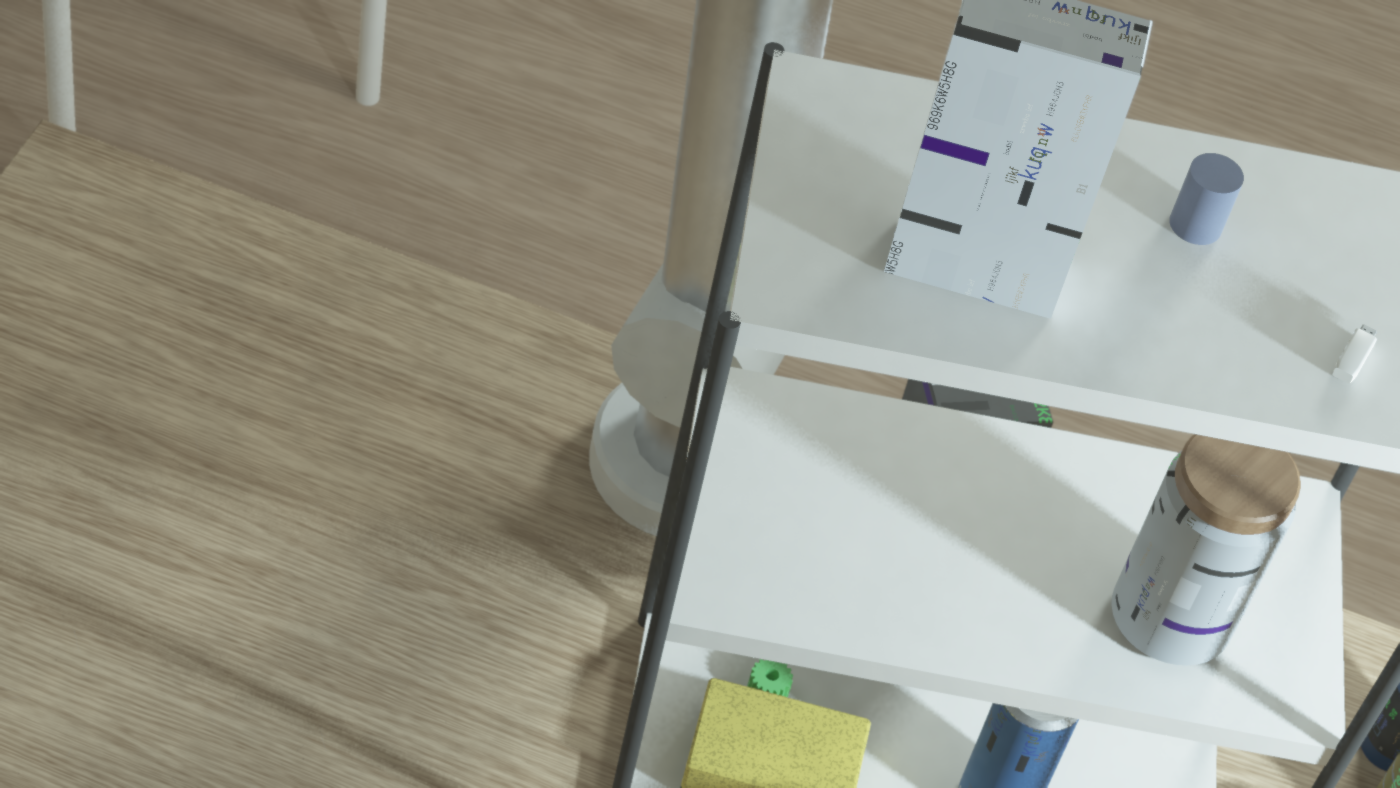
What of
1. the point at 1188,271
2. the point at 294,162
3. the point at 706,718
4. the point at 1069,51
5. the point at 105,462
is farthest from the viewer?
the point at 294,162

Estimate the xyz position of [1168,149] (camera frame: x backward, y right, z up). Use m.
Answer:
(-1.476, 0.247, 0.129)

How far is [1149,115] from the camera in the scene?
11.518 ft

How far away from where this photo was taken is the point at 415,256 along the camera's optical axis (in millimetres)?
3196

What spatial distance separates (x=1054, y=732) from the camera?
171.6cm

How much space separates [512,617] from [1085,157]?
710mm

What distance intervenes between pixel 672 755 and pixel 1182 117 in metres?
1.901

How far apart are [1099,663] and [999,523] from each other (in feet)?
0.348

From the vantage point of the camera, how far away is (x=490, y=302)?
205.7 cm

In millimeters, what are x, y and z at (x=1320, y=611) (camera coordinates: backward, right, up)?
(-1632, 361, -127)

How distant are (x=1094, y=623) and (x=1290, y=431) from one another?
26.8 centimetres

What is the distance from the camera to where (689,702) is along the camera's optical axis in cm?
184.4

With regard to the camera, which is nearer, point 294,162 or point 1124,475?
point 1124,475

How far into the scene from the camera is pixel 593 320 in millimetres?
3174

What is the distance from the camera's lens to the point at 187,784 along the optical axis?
1774 millimetres

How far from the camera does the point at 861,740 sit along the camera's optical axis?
5.907 feet

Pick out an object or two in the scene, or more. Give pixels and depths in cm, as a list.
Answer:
- cylinder (1206, 198): 141.0 cm
- box (1017, 148): 130.8 cm
